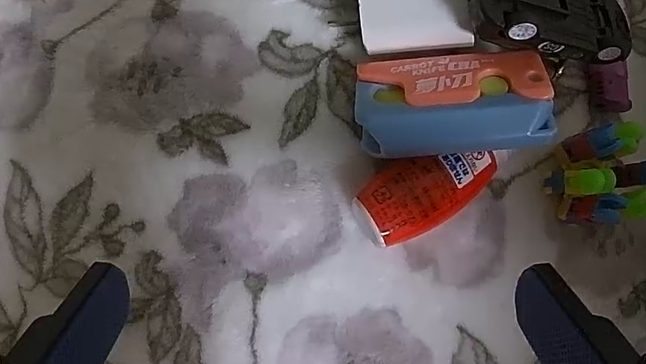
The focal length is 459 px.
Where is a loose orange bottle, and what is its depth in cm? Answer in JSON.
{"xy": [422, 196], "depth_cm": 15.6}
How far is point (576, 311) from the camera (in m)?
0.081
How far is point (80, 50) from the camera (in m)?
0.193
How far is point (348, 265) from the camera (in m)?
0.169
